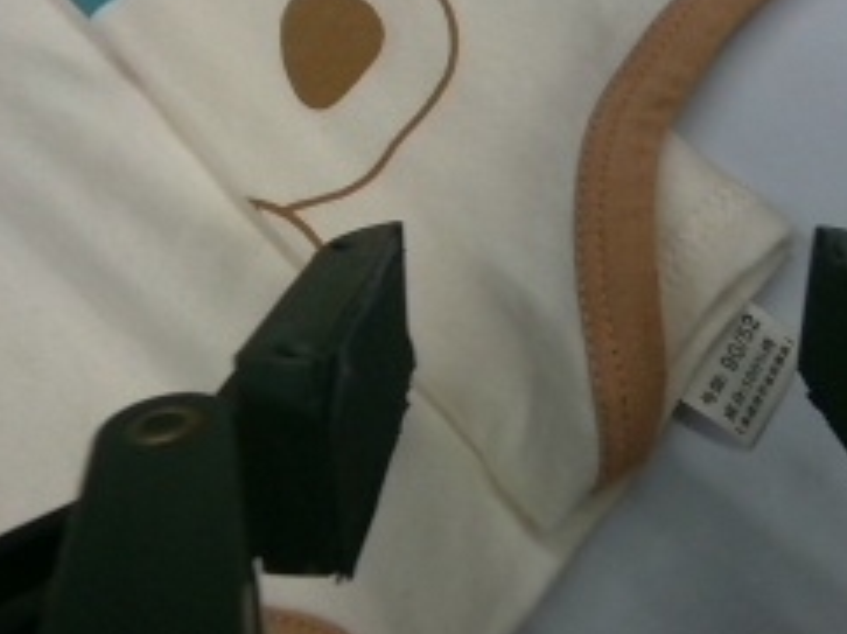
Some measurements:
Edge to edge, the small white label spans 13 millimetres.
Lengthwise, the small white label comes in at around 19 millimetres.
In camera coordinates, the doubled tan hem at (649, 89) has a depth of 130 millimetres.
